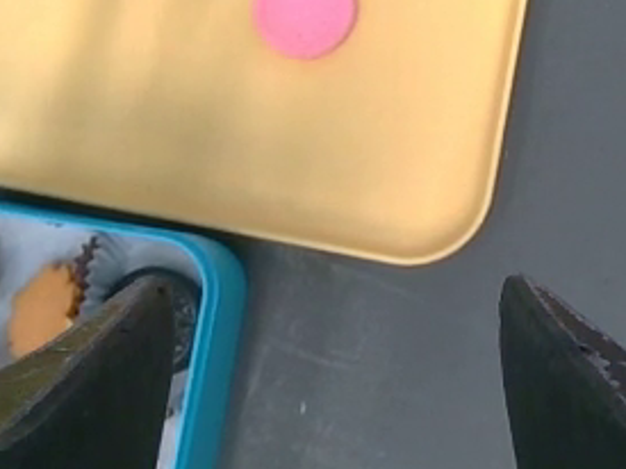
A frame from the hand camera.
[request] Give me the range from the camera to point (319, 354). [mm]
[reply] Close to 381 mm.
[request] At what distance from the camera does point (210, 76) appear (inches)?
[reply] That's 15.4 in.
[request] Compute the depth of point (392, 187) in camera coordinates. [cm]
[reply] Close to 37.8 cm.
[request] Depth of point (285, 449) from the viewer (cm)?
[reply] Roughly 38.1 cm.
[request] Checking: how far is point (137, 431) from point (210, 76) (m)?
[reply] I get 0.283 m.
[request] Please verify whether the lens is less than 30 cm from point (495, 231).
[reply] No
